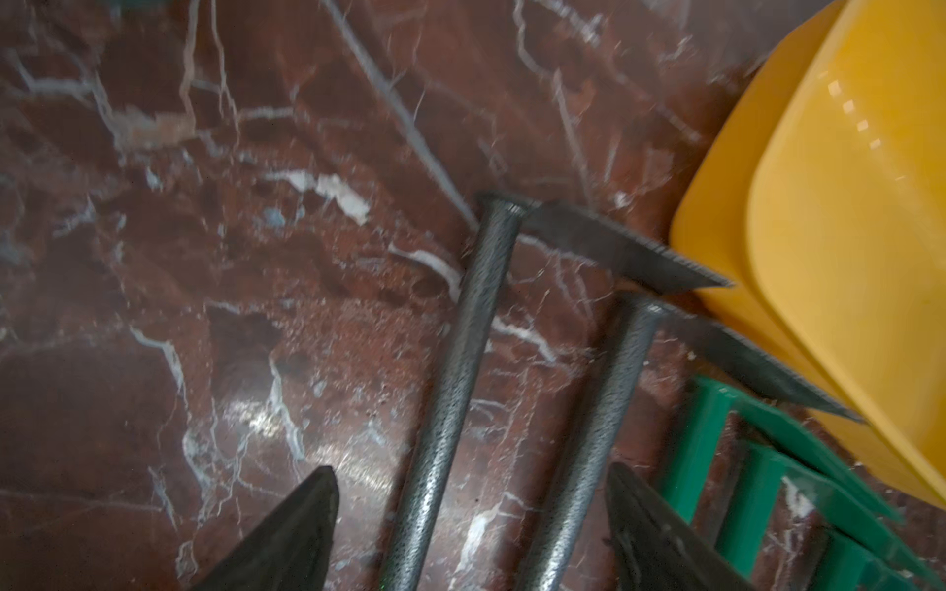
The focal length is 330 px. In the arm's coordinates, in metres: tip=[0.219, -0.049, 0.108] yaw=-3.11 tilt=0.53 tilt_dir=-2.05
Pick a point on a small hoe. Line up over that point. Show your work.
Small hoe: pixel (461, 357)
Going straight down, the gripper lands at: (422, 381)
Offset right in the picture ≈ 0.018 m
Offset up in the picture ≈ 0.017 m
Picture right, in the arm's axes = (cos(yaw), sin(yaw)) = (cos(-3.11), sin(-3.11)) = (-1.000, -0.032)
Picture up, in the arm's axes = (-sin(yaw), cos(yaw)) = (0.032, -1.000)
Move = offset right · picture right + offset up · picture up = 0.018 · (-1.000, -0.032) + 0.017 · (0.032, -1.000) = (-0.017, -0.018) m
New position = tip + move = (0.219, -0.049) + (-0.017, -0.018) = (0.202, -0.067) m
Distance to move = √((-0.017)² + (-0.018)²) = 0.025 m
Lined up before the move (within 0.02 m)? 0.025 ≥ 0.02, so no
